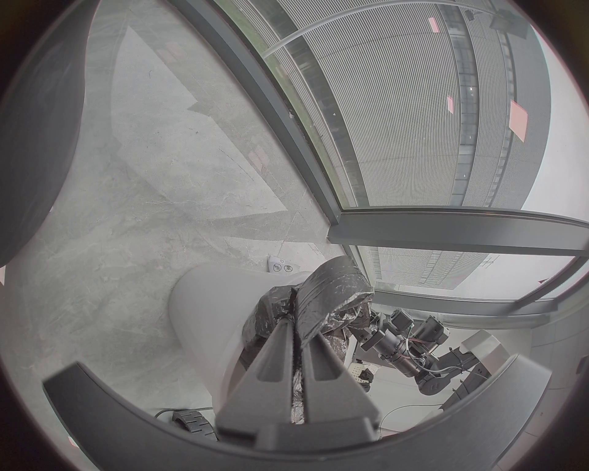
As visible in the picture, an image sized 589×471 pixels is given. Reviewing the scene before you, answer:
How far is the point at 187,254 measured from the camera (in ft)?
0.890

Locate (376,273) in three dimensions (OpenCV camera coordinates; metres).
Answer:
(0.776, 0.353, 1.388)

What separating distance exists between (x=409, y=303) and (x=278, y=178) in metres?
1.990

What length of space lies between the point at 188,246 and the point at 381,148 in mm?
597

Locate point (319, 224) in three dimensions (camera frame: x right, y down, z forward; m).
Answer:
(0.108, -0.053, 0.694)

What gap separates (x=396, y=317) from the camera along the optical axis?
9.95 inches

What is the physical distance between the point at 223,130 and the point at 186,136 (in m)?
0.093

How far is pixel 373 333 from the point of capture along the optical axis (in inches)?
9.30

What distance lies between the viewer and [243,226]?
0.377 meters

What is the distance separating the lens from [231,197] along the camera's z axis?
346 millimetres

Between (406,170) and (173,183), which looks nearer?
(173,183)

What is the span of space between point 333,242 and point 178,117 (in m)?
0.741

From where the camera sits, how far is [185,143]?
9.61 inches

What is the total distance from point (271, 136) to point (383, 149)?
14.14 inches

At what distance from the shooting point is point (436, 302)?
4.423ft

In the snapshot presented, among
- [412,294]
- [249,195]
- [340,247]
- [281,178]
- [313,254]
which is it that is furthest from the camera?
[412,294]

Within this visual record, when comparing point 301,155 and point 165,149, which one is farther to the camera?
point 301,155

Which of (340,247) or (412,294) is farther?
(412,294)

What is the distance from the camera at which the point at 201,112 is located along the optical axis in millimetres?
256

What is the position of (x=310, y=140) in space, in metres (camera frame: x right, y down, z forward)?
(0.055, -0.339, 0.509)

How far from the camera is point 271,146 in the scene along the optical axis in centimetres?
43.6

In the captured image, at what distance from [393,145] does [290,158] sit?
34.1 centimetres

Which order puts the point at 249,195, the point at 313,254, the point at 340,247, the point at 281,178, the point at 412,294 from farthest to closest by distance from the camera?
1. the point at 412,294
2. the point at 340,247
3. the point at 313,254
4. the point at 281,178
5. the point at 249,195
